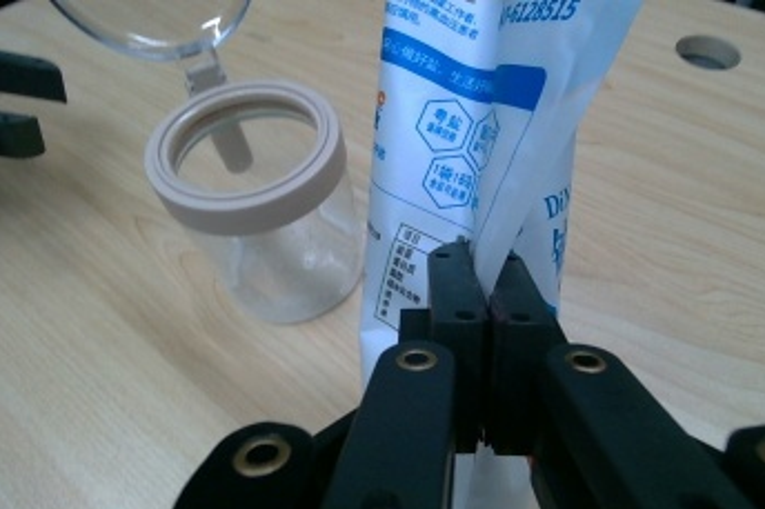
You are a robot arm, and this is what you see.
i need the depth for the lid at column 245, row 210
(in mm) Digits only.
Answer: 177
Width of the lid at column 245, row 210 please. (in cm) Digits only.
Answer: 7.5
